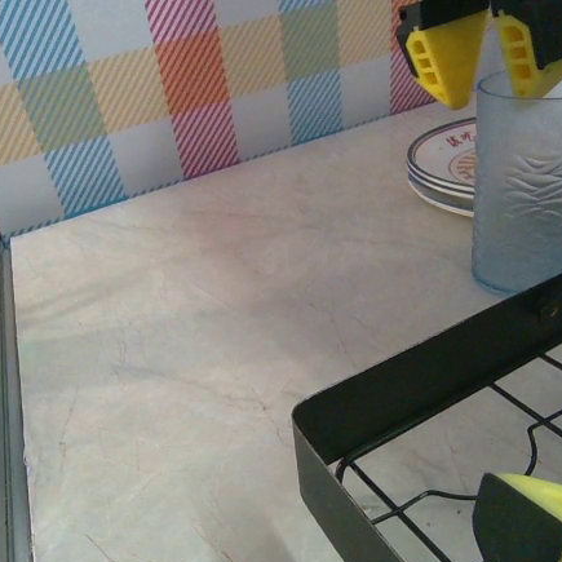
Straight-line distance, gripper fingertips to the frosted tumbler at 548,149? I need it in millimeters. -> 301 mm
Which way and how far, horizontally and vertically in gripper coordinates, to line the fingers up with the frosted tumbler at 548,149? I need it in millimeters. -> 188 mm to the right, 29 mm up
